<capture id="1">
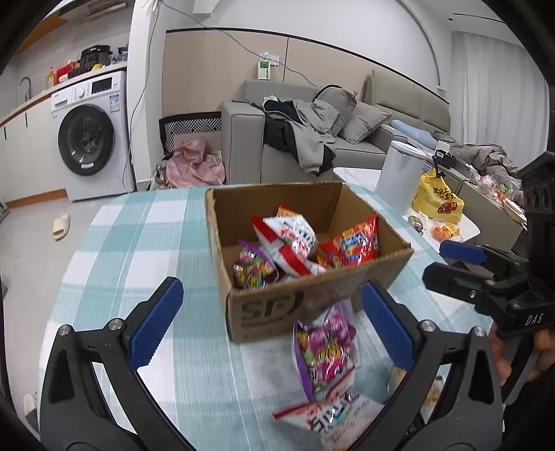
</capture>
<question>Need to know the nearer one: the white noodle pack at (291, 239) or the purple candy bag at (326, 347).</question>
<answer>the purple candy bag</answer>
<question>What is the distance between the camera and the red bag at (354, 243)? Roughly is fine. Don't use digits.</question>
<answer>twenty-six centimetres</answer>
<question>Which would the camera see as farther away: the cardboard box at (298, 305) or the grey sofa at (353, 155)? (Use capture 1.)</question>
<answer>the grey sofa</answer>
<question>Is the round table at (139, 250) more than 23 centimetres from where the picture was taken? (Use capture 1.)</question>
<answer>yes</answer>
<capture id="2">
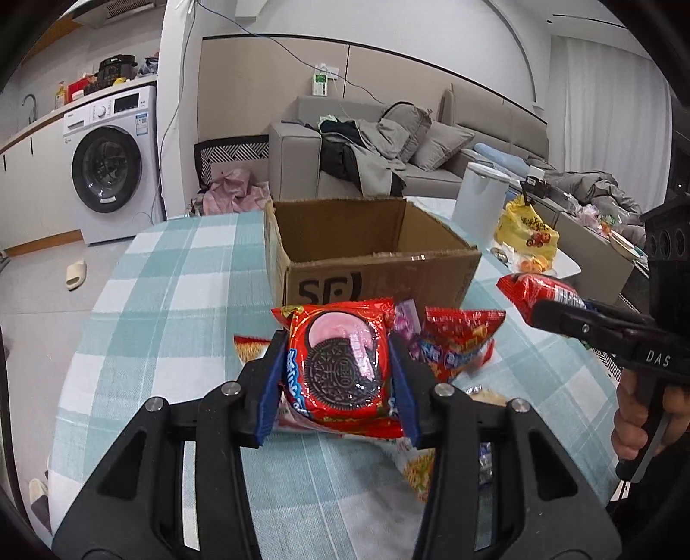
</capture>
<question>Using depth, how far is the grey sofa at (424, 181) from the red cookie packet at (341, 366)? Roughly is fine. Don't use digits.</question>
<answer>one hundred seventy-one centimetres</answer>
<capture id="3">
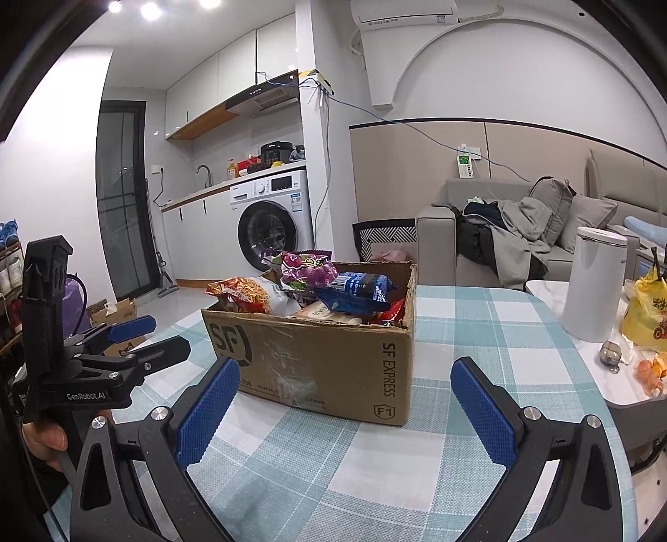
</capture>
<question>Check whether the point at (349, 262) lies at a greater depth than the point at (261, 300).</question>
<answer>yes</answer>
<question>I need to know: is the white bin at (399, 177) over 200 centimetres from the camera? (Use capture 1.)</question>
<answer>no</answer>
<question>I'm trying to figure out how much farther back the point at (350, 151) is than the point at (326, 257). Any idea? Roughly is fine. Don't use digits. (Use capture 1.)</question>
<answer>one hundred twenty-two centimetres</answer>
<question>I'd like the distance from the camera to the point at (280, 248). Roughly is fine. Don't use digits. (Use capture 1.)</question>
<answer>twenty-five centimetres</answer>
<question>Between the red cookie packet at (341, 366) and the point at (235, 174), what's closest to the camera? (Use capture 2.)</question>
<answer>the red cookie packet at (341, 366)</answer>
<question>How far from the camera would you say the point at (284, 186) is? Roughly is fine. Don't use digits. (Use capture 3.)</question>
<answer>one hundred sixty-nine centimetres</answer>
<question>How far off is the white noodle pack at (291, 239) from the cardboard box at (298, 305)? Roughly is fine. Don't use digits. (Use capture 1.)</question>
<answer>eight centimetres</answer>
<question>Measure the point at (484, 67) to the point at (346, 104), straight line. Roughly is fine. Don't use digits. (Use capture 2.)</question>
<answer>one hundred ninety-four centimetres</answer>
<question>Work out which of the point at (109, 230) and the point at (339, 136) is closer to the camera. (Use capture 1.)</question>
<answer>the point at (109, 230)</answer>
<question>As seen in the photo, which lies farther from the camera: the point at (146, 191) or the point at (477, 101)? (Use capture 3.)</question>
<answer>the point at (146, 191)</answer>
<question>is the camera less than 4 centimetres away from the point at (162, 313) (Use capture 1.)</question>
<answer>no</answer>
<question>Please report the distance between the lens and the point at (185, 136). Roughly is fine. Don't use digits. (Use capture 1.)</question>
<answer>one hundred ninety centimetres</answer>
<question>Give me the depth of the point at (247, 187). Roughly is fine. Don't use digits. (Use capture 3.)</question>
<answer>one hundred eighty-one centimetres</answer>
